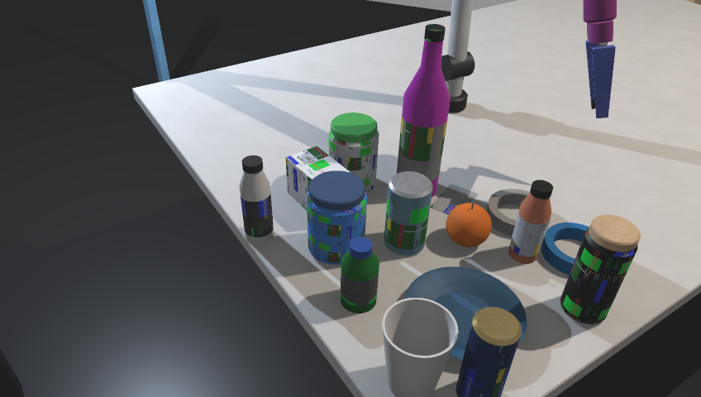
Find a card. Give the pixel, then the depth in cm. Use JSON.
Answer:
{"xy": [452, 198], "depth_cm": 99.2}

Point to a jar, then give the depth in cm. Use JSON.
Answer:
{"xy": [335, 214], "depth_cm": 78.6}

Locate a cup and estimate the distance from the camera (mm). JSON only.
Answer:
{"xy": [419, 337], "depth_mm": 690}

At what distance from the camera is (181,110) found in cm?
122.5

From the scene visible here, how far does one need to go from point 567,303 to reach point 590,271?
0.075 metres

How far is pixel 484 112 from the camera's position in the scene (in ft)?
4.102

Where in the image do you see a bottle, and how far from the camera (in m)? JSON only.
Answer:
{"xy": [359, 276], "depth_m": 0.733}

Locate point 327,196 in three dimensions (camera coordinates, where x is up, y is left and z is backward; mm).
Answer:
(3, 32, -788)

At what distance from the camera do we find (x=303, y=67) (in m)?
1.418

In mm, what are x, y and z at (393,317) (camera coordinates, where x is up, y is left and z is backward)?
(-141, -51, -658)

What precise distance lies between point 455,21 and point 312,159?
1.490 ft

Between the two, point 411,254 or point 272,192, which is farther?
point 272,192

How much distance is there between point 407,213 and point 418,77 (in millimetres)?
221

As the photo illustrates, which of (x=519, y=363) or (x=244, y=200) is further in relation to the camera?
(x=244, y=200)

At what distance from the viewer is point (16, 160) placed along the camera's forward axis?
2441 mm

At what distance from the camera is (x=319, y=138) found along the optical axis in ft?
3.758

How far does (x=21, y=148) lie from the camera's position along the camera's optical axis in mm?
2521

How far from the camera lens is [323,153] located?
96.1 cm

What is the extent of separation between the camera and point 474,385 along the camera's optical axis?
0.631 metres

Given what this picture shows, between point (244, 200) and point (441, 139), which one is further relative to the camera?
point (441, 139)

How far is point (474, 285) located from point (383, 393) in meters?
0.224
